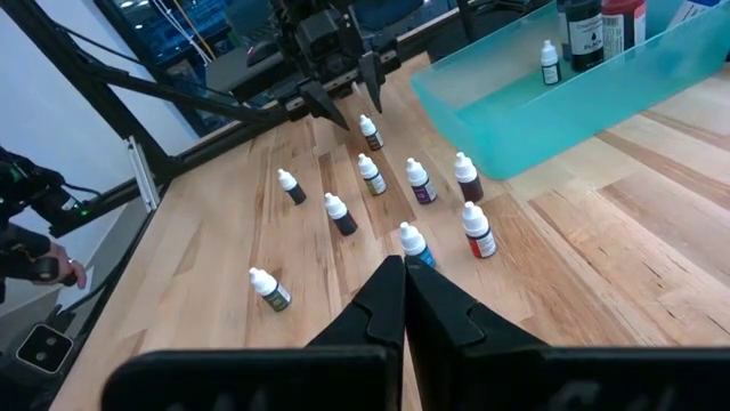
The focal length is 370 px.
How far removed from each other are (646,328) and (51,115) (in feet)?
9.511

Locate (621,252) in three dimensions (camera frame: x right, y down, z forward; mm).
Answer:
(167, 31, 245)

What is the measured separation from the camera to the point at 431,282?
84mm

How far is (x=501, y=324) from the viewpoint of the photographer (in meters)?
0.064

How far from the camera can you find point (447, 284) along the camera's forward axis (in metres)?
0.083

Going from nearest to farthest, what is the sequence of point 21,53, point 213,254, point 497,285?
point 497,285
point 213,254
point 21,53

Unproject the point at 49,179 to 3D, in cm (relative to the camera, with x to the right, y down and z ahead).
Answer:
(-59.7, -5.0, 67.8)

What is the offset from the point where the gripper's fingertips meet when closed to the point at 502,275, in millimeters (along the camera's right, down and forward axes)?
(85, 32, 160)

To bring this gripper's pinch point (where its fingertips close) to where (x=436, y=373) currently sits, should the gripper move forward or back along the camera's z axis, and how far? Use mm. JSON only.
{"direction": "back", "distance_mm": 39}

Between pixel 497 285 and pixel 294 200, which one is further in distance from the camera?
pixel 294 200

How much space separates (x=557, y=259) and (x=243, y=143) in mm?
646

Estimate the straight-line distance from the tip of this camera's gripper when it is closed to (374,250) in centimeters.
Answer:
23.7

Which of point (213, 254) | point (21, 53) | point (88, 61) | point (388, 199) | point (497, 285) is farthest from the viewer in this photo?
point (21, 53)

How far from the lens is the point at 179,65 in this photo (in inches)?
134.03

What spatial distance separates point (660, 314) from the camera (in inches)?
8.21

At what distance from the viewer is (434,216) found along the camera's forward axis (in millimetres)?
347

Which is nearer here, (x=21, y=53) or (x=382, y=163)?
(x=382, y=163)

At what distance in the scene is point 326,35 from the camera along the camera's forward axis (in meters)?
0.459

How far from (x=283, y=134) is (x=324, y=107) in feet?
0.734

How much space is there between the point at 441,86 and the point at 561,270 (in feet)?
0.927

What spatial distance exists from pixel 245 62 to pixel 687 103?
100.4 cm

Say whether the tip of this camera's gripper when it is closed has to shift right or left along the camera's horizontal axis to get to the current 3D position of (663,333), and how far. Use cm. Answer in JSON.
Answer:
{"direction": "right", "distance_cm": 15.0}

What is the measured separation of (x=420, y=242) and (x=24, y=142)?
2.640 m

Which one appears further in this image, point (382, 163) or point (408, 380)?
point (382, 163)

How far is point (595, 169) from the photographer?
30.8 centimetres

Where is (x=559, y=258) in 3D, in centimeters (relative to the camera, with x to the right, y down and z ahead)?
(13.4, 3.7, 26.1)

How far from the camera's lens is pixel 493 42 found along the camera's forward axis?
1.448 feet
